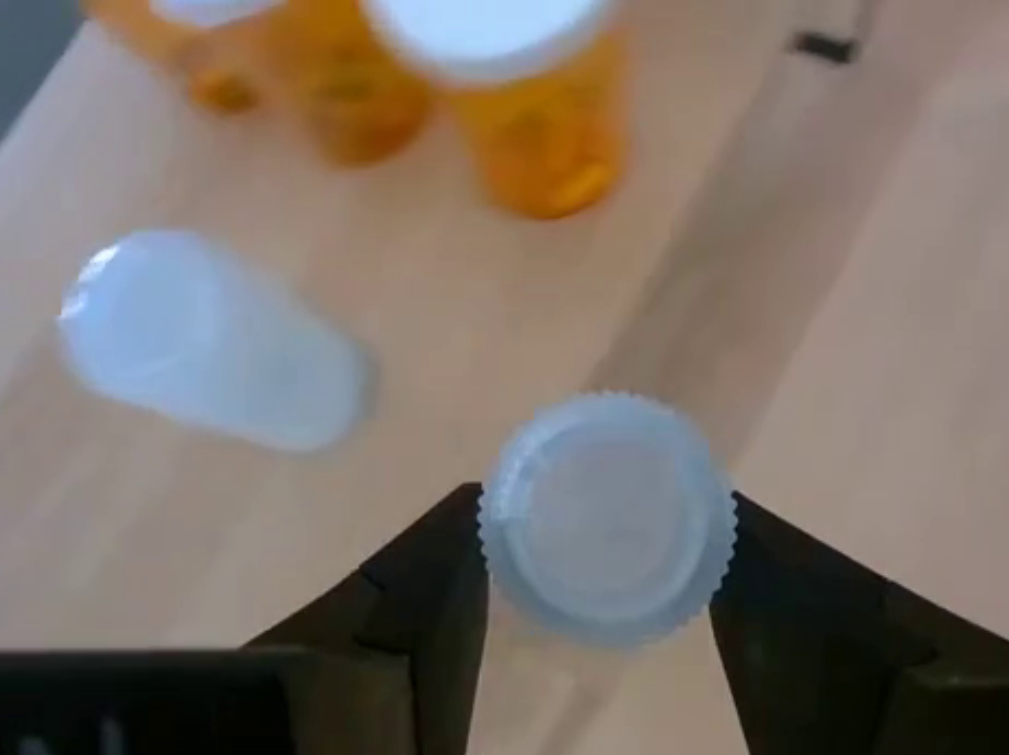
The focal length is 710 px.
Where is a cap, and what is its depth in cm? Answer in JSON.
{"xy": [478, 42], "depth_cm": 11.5}
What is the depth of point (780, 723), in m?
0.077
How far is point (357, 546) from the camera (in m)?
0.169
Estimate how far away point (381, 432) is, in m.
0.174
